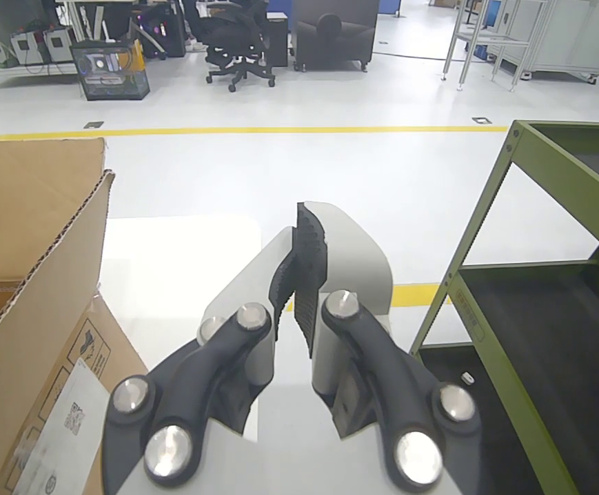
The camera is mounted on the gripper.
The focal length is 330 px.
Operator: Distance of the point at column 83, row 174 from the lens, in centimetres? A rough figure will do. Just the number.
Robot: 27
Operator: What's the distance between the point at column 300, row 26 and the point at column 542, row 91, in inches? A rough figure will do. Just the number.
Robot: 95
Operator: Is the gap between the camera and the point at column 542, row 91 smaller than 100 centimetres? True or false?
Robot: false
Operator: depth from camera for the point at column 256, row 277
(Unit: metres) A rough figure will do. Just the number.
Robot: 0.11
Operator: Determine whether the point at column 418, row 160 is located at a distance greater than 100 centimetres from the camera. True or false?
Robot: true
